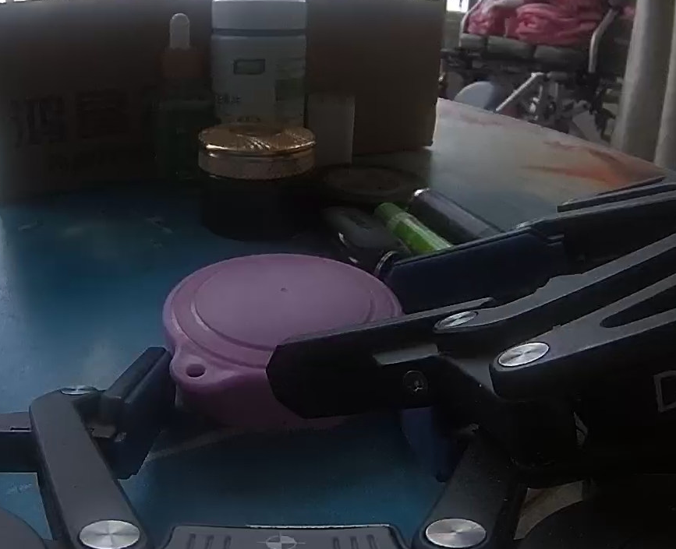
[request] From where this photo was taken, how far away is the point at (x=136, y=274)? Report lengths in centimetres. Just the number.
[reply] 21.8
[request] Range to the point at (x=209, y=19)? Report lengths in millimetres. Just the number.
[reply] 276
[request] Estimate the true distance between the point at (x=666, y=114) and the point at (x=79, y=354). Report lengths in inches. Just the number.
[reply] 44.8
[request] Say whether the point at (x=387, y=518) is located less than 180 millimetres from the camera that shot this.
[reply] yes
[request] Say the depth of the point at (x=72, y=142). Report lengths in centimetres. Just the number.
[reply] 27.2
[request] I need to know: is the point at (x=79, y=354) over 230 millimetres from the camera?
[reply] no
